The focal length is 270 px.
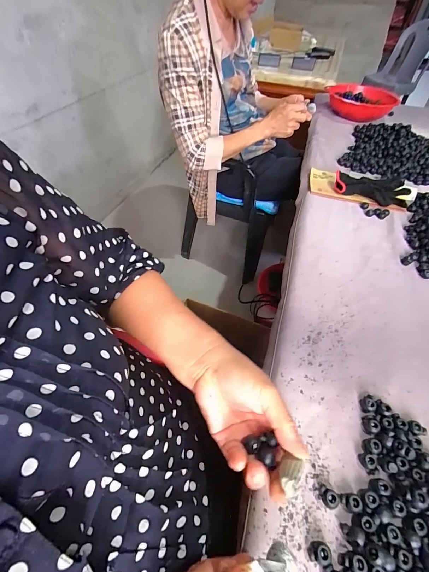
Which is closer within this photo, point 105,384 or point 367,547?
point 105,384

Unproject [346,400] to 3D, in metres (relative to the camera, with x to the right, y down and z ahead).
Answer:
(0.164, 0.142, 0.339)

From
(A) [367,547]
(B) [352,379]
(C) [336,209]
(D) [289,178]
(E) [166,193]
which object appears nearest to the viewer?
(A) [367,547]

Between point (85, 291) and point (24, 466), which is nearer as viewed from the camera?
point (24, 466)

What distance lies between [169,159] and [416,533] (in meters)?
1.91

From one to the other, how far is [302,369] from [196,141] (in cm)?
65.2

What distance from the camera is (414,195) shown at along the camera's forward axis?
64.8 cm

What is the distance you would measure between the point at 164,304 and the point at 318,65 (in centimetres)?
228.4

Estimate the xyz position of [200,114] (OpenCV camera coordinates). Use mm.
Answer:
(-37, -459, 733)

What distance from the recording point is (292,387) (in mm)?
344

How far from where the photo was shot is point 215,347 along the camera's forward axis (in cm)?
27.8

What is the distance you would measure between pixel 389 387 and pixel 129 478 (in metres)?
0.32

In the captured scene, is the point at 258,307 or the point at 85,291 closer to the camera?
the point at 85,291

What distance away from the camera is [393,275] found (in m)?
0.48

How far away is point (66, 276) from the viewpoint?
0.827 feet

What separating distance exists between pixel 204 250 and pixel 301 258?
81.3 cm

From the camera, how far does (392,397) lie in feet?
1.13

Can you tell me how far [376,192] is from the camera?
2.053ft

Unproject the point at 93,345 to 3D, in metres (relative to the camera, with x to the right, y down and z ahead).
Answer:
(-0.093, 0.046, 0.209)

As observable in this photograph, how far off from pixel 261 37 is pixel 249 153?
1983 mm

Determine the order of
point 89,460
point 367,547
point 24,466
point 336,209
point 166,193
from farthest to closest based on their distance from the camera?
point 166,193 → point 336,209 → point 367,547 → point 89,460 → point 24,466

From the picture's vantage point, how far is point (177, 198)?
165.8 centimetres

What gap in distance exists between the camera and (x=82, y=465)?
0.17 meters
